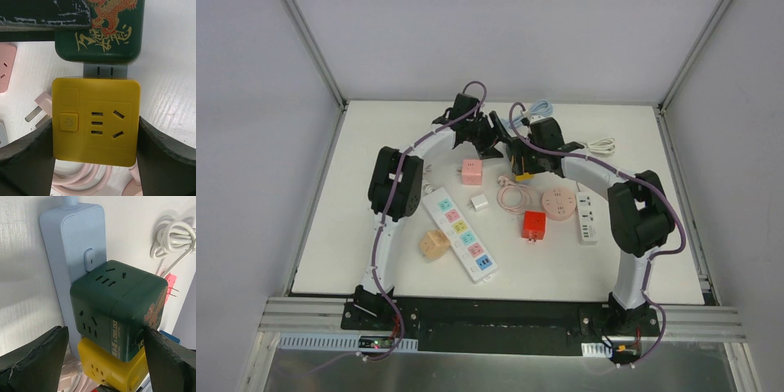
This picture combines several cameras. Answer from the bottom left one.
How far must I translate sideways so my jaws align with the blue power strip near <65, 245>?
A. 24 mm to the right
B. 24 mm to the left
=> B
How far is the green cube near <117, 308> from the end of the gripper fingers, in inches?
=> 1.2 in
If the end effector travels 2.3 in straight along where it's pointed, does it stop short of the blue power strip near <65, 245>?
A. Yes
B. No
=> B
